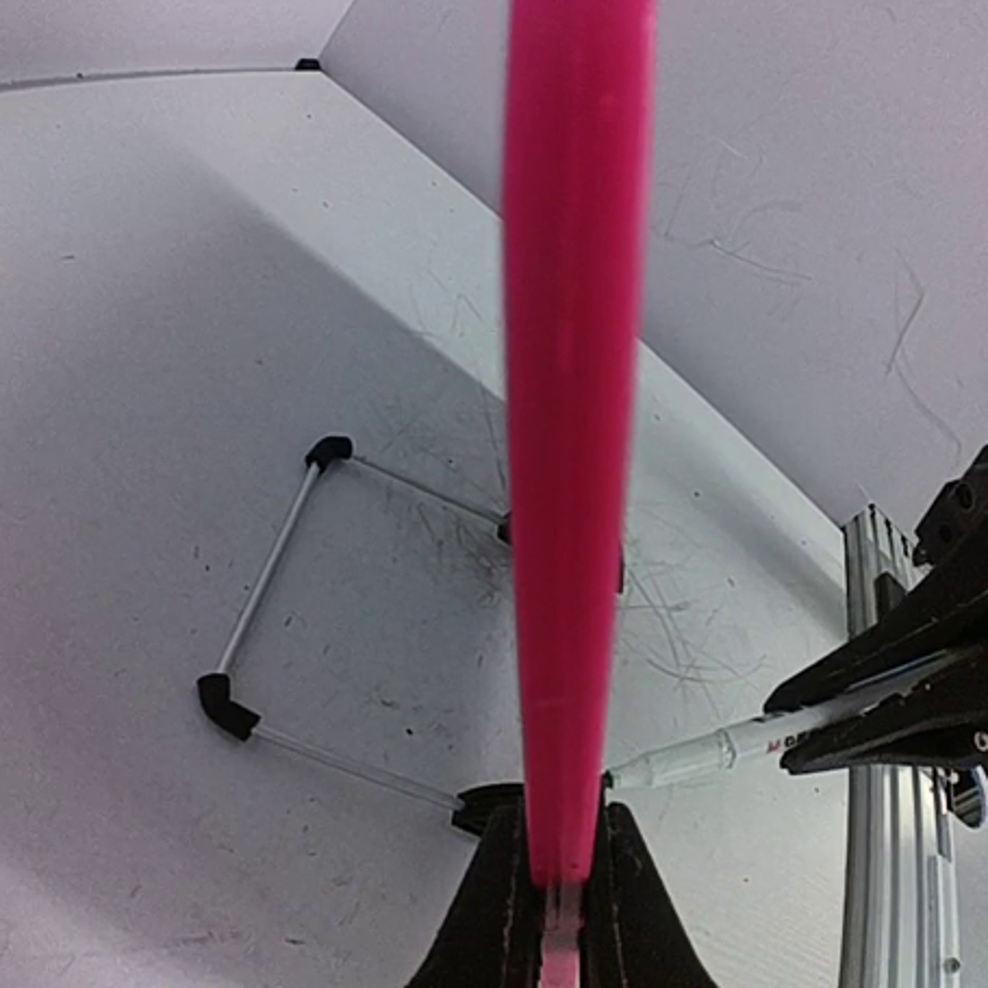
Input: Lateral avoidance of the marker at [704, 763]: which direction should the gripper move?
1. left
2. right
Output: 1
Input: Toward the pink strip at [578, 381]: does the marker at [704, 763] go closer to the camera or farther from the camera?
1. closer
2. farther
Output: 1
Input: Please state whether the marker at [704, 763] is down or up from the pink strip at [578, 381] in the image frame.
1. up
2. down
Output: 2
